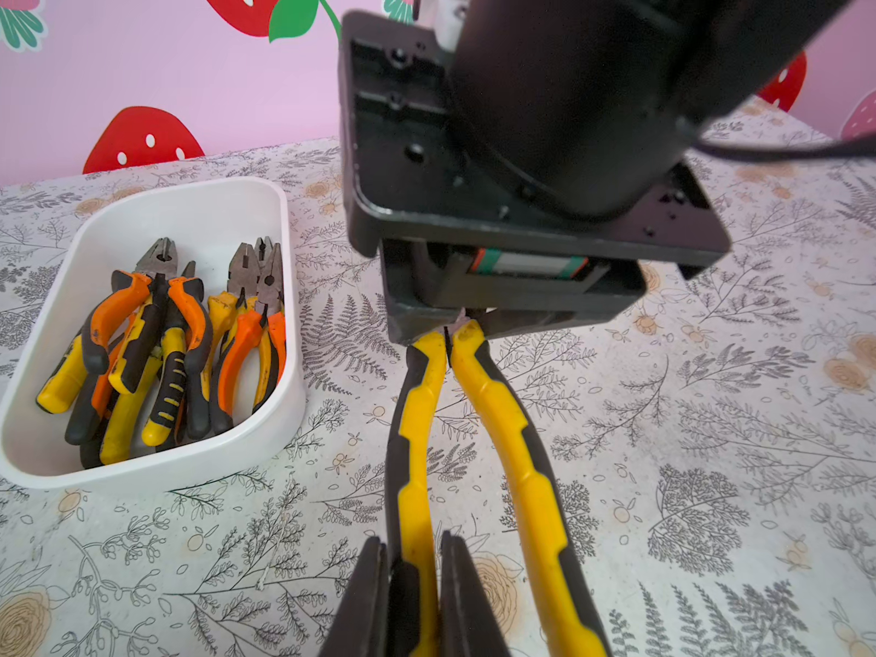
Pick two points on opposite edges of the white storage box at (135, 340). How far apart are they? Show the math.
True size ~ 17.0 cm
Edges: (23, 351), (298, 325)
Size in pixels = sqrt((298 - 23)**2 + (351 - 325)**2) = 276 px
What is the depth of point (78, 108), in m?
0.427
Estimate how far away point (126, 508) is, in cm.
23.6
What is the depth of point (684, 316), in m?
0.310
